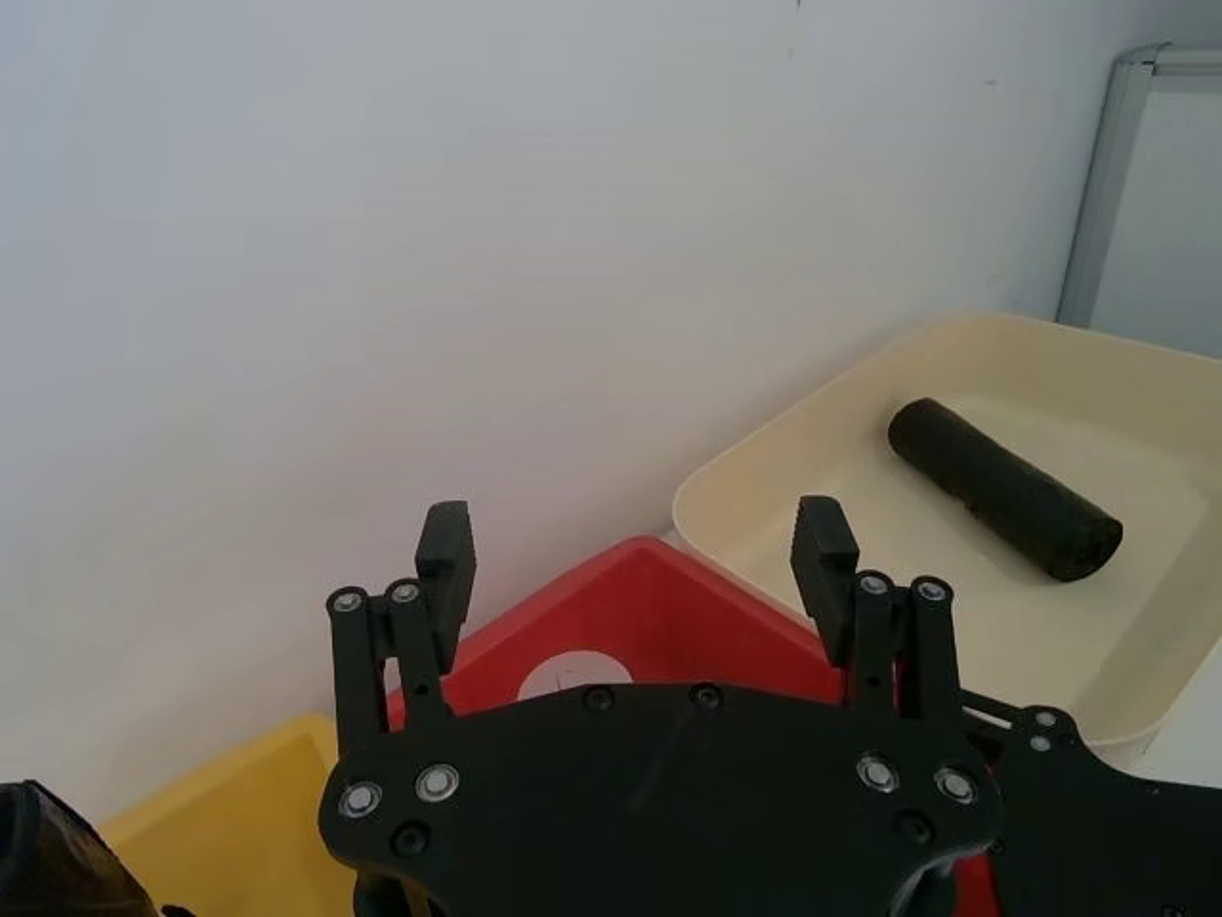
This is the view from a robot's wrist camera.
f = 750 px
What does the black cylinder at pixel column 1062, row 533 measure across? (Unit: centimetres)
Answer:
4 cm.
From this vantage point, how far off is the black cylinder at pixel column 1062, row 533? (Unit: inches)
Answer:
17 in.
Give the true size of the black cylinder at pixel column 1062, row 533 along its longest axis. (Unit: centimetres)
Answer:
17 cm.
